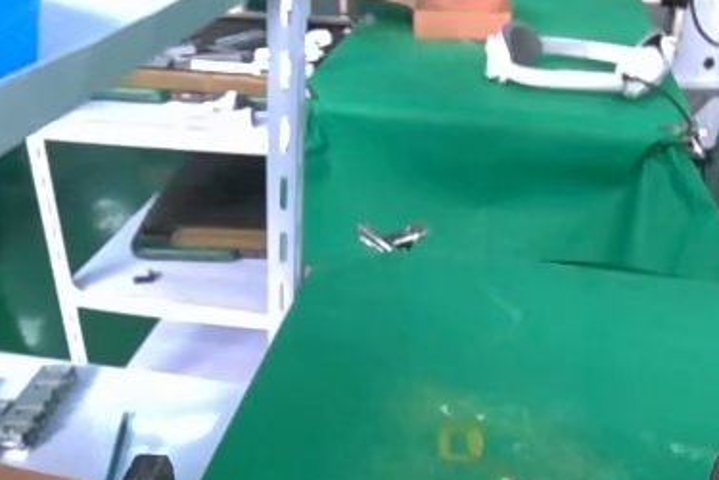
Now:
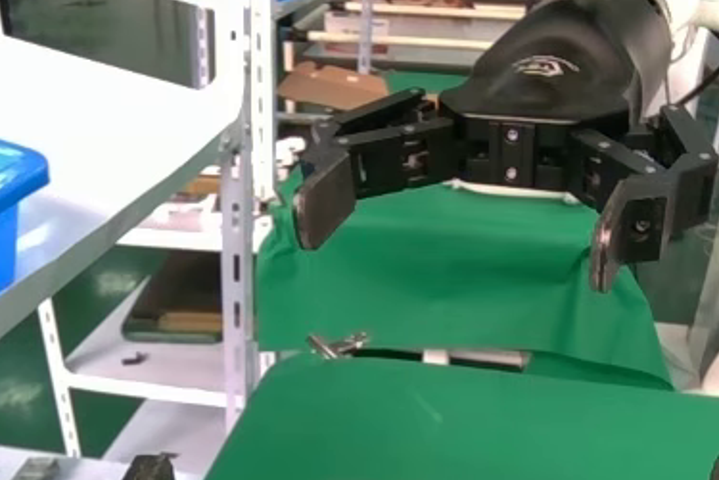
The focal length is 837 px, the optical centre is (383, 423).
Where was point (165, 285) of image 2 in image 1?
[176, 201]
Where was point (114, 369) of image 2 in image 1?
[125, 287]
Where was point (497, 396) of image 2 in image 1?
[581, 292]
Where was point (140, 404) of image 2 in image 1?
[156, 323]
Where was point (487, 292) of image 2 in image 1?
[538, 196]
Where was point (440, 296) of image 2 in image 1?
[485, 201]
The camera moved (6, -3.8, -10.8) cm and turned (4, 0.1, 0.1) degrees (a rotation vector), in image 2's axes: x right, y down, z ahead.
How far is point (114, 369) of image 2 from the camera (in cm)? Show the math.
Match in image 1: (125, 287)
Lens distortion: small
With the camera's turn undone = (125, 287) rotated by (-4, -0.1, -0.1) degrees = (125, 347)
Disparity in y = 347 − 369 = -22 px
Pixels from centre = 347 − 423 = -76 px
Depth = (focal length × move down − pixels from centre × move ahead) ÷ disparity = (837 × (-3.8) − (-76) × (-10.8)) ÷ (-22) = (-3180.6 − 820.8) ÷ (-22) = -4001.4 ÷ (-22) = 181.9 cm
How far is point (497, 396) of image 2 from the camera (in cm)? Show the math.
Match in image 1: (581, 292)
Lens distortion: small
With the camera's turn undone = (581, 292) rotated by (-4, -0.1, -0.1) degrees = (578, 351)
Disparity in x = 578 − 497 = 81 px
Pixels from centre = 578 − 383 = 195 px
Depth = (focal length × move right − pixels from centre × move ahead) ÷ disparity = (837 × 6 − 195 × (-10.8)) ÷ 81 = (5022 − (-2106)) ÷ 81 = 7128 ÷ 81 = 88.0 cm
